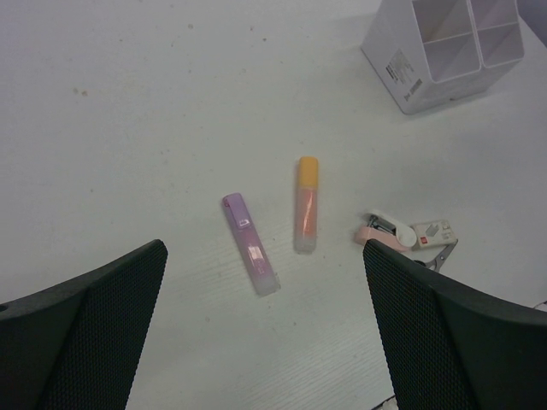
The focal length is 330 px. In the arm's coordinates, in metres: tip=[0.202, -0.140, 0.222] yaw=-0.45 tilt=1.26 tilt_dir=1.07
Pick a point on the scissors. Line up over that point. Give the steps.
Scissors: pixel (438, 262)
Where the gripper would land: (233, 315)
Gap right in the picture ≈ 0.248 m
Gap up in the picture ≈ 0.065 m
Picture right, in the arm's axes = (cos(yaw), sin(yaw)) = (cos(-0.45), sin(-0.45)) = (0.900, -0.435)
Picture up, in the arm's axes = (-sin(yaw), cos(yaw)) = (0.435, 0.900)
Move = gap right × picture right + gap up × picture up = 0.248 × (0.900, -0.435) + 0.065 × (0.435, 0.900) = (0.251, -0.049) m
Goal = tip + move = (0.202, -0.140) + (0.251, -0.049) = (0.453, -0.189) m
Distance to move = √(0.251² + (-0.049)²) = 0.256 m
Lined up before moving (within 0.02 m)? 0.256 ≥ 0.02, so no
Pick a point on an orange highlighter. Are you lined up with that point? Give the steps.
Orange highlighter: pixel (308, 166)
Where the gripper would land: (233, 315)
Gap right in the picture ≈ 0.082 m
Gap up in the picture ≈ 0.174 m
Picture right, in the arm's axes = (cos(yaw), sin(yaw)) = (cos(-0.45), sin(-0.45)) = (0.900, -0.435)
Picture up, in the arm's axes = (-sin(yaw), cos(yaw)) = (0.435, 0.900)
Move = gap right × picture right + gap up × picture up = 0.082 × (0.900, -0.435) + 0.174 × (0.435, 0.900) = (0.149, 0.121) m
Goal = tip + move = (0.202, -0.140) + (0.149, 0.121) = (0.351, -0.019) m
Distance to move = √(0.149² + 0.121²) = 0.192 m
Lined up (within 0.02 m)? 0.192 ≥ 0.02, so no
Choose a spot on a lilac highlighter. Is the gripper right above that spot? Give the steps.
Lilac highlighter: pixel (259, 268)
Where the gripper would land: (233, 315)
Gap right in the picture ≈ 0.026 m
Gap up in the picture ≈ 0.048 m
Picture right, in the arm's axes = (cos(yaw), sin(yaw)) = (cos(-0.45), sin(-0.45)) = (0.900, -0.435)
Picture up, in the arm's axes = (-sin(yaw), cos(yaw)) = (0.435, 0.900)
Move = gap right × picture right + gap up × picture up = 0.026 × (0.900, -0.435) + 0.048 × (0.435, 0.900) = (0.044, 0.032) m
Goal = tip + move = (0.202, -0.140) + (0.044, 0.032) = (0.246, -0.108) m
Distance to move = √(0.044² + 0.032²) = 0.054 m
Lined up (within 0.02 m)? 0.054 ≥ 0.02, so no
